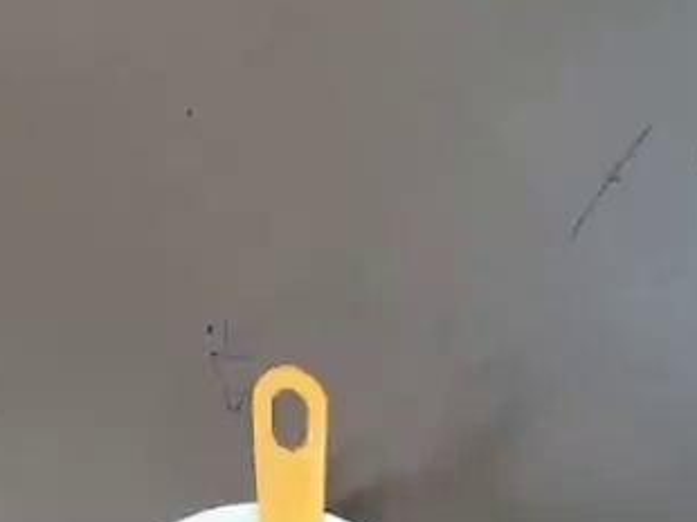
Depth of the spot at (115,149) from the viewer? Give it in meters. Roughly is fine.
0.33 m
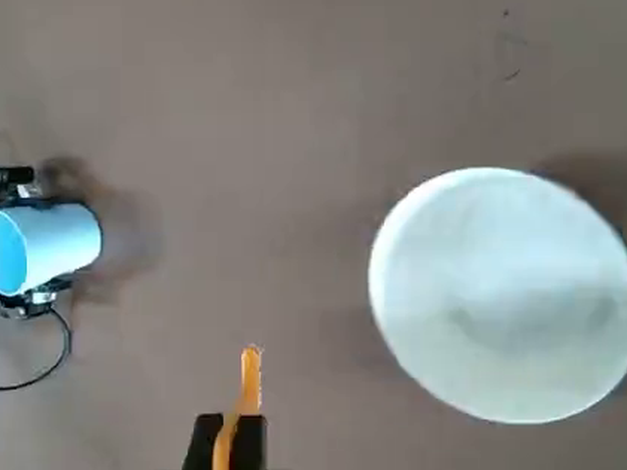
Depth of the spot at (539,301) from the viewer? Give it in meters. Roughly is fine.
0.28 m
